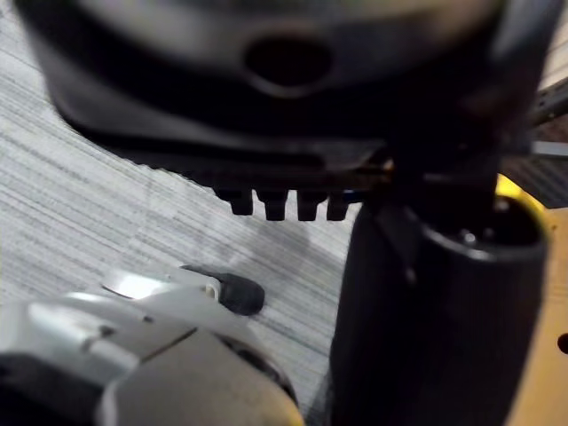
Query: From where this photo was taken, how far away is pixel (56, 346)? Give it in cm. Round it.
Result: 5 cm
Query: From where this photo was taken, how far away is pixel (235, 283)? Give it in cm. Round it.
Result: 50 cm
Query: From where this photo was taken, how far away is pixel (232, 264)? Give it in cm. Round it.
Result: 55 cm
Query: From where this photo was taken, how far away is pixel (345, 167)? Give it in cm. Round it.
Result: 6 cm
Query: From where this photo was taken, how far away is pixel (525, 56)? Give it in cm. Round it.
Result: 4 cm
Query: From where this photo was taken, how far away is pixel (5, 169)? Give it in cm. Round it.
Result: 47 cm
